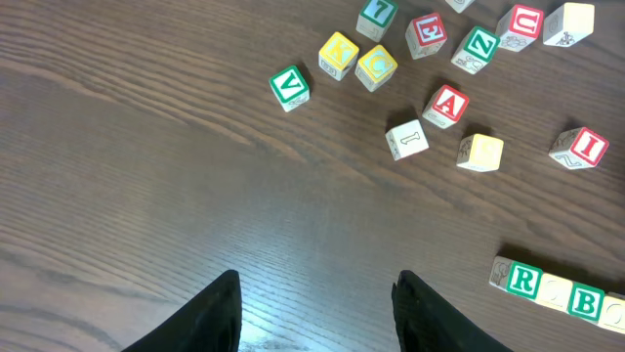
Projected onto the approach axis, the distance from the fingertips to the block near (x=580, y=147) comes to 8.6 in.
The gripper's remaining advance to be level with the yellow-faced cube near (x=480, y=151) is 8.5 in.
With respect to the gripper tips, the lateral displacement of the yellow-faced cube near (x=480, y=151) is 6.4 in to the right.
To bring the tool in line with the block near (x=580, y=147), nudge it right.
